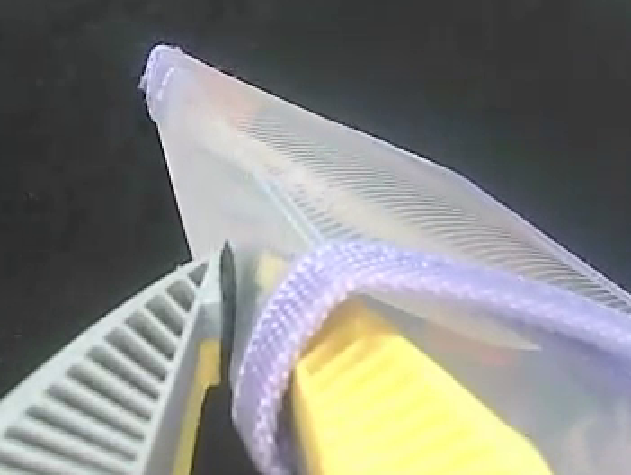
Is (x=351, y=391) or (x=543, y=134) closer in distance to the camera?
(x=351, y=391)

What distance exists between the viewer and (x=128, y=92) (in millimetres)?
299

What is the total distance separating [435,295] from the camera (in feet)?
0.41

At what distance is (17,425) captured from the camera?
3.72 inches

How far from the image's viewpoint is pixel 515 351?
0.492 ft

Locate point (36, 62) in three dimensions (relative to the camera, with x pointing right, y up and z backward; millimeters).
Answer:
(-100, 63, -290)

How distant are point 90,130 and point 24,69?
0.03 metres

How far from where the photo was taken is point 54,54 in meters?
0.29

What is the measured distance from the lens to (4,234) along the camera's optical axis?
0.28 meters

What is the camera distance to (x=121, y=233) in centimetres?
29.0

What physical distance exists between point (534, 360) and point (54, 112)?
203mm

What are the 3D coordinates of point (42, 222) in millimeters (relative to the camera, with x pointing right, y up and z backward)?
(-94, 5, -282)

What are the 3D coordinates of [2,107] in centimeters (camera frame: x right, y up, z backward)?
(-10.9, 4.5, -28.3)

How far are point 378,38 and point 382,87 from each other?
22mm

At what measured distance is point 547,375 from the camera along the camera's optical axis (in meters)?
0.15

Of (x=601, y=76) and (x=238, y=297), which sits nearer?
(x=238, y=297)

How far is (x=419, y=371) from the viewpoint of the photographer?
4.21 inches

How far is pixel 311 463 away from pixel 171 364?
0.02 meters

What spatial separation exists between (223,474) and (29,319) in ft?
0.27

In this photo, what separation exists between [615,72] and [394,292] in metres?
0.30

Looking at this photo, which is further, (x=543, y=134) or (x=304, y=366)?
(x=543, y=134)
